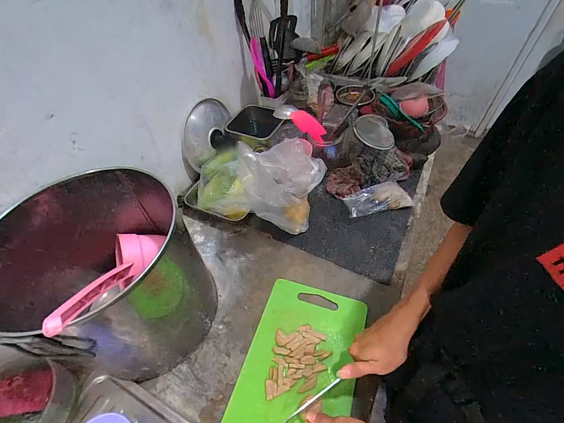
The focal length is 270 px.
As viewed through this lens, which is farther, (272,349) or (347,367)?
(272,349)

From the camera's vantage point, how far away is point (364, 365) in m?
0.413

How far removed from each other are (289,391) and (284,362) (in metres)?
0.045

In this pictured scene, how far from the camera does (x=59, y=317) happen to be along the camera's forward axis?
0.269 metres

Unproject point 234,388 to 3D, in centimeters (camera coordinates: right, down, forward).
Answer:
(-8.5, 31.4, 48.3)

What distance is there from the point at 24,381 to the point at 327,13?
4.711 feet

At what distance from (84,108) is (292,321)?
554 mm

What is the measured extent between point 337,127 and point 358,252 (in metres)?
0.358

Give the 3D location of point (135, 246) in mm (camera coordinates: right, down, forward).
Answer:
(-289, 68, 539)

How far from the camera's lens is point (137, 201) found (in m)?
0.527

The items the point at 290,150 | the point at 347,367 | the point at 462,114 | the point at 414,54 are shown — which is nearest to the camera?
the point at 347,367

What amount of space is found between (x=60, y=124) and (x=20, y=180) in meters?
0.107

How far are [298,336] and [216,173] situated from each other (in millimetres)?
437

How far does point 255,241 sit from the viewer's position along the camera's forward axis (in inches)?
27.08

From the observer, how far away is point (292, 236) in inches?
26.64

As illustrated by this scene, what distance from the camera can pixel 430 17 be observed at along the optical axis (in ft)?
3.470

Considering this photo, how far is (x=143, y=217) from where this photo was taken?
55.4 cm

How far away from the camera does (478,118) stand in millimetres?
1921

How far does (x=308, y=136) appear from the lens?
2.374 ft

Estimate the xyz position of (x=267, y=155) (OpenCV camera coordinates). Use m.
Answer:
(-0.030, -0.119, 0.577)

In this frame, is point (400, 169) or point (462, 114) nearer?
point (400, 169)

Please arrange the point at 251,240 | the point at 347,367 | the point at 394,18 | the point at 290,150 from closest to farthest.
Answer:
the point at 347,367 → the point at 290,150 → the point at 251,240 → the point at 394,18

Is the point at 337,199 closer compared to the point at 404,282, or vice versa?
the point at 404,282
